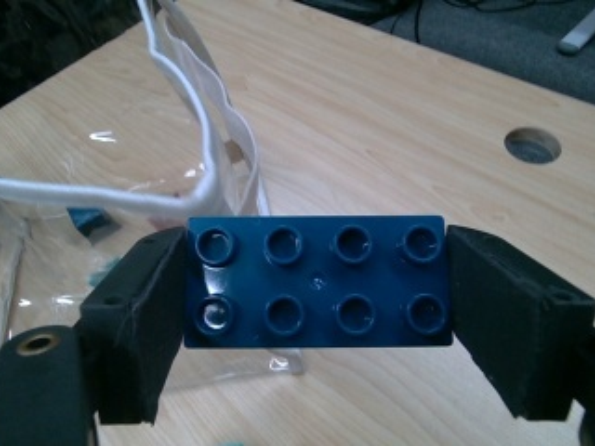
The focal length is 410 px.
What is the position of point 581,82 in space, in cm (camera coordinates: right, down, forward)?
(93.7, -46.5, 136.9)

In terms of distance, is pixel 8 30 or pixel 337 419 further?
pixel 8 30

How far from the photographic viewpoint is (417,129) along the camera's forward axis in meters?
0.422

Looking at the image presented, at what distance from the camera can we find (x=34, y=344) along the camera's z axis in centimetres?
6.2

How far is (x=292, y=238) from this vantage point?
0.317 ft

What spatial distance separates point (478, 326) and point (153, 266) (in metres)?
0.067

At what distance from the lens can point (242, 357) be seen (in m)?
0.304

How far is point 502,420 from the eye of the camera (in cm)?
26.8

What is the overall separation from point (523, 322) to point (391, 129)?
1.240 ft

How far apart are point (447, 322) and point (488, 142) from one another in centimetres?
36.1

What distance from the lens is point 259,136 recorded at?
1.433ft

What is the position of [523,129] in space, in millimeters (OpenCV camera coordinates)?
(226, -94, 413)

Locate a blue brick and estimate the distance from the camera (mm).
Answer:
[317, 281], 95 mm

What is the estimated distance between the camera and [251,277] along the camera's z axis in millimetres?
95

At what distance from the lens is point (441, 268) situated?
0.316 feet

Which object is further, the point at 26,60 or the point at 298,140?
the point at 26,60
